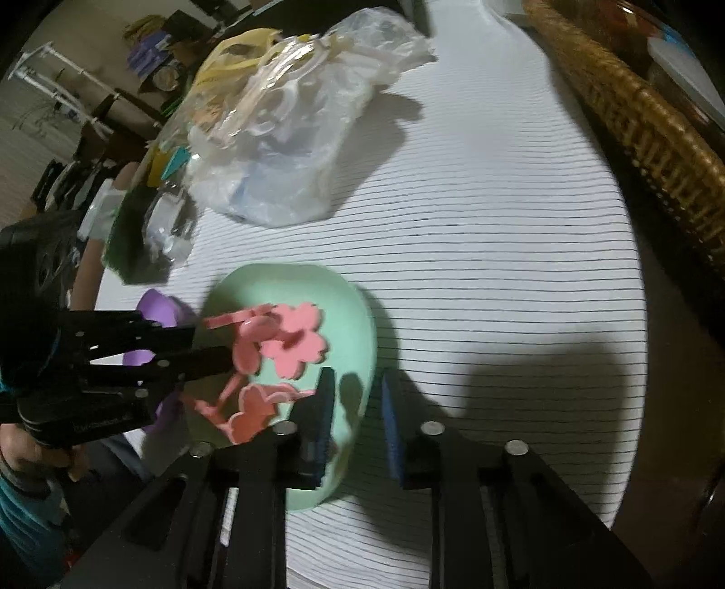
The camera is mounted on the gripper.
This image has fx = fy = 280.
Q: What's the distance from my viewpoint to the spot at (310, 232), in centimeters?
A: It's about 17.7 cm away.
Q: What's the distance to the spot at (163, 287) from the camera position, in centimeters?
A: 26.1 cm, roughly.
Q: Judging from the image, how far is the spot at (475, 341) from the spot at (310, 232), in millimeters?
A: I'd say 121 mm.
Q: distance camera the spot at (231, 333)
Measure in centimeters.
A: Roughly 16.6 cm.
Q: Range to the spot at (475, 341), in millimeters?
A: Maybe 115 mm.
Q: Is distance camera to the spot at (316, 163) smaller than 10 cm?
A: No.
